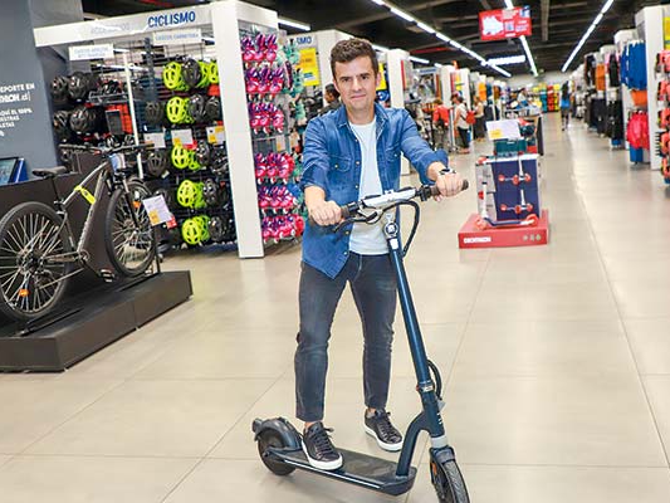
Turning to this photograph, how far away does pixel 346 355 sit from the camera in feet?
14.7

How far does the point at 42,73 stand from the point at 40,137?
2.37ft

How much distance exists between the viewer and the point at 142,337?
5.27 m

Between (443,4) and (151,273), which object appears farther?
(443,4)

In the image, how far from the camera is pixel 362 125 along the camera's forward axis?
278 cm

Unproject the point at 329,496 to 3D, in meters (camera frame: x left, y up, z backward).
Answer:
(0.02, -0.91, -2.86)

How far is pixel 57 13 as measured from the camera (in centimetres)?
890

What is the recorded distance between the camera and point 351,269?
9.23 ft

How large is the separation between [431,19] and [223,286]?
817 inches

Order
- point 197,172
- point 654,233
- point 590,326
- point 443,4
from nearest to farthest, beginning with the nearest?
point 590,326 < point 654,233 < point 197,172 < point 443,4

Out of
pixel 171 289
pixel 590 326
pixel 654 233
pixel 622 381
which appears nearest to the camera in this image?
pixel 622 381

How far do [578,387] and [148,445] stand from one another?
201 cm

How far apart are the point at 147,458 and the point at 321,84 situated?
421 inches

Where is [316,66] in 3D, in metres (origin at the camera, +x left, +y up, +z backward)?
(0.31, 3.07, -12.76)

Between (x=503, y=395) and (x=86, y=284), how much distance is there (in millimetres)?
3560

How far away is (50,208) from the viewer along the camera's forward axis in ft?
17.5

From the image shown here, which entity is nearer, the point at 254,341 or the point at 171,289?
the point at 254,341

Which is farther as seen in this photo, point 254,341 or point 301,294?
point 254,341

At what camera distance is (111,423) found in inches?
148

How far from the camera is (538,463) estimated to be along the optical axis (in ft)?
9.61

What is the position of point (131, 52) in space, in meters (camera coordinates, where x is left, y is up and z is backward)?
(2.26, 2.22, -8.60)

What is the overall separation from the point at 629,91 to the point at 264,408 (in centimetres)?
1291

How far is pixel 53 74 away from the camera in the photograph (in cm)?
871
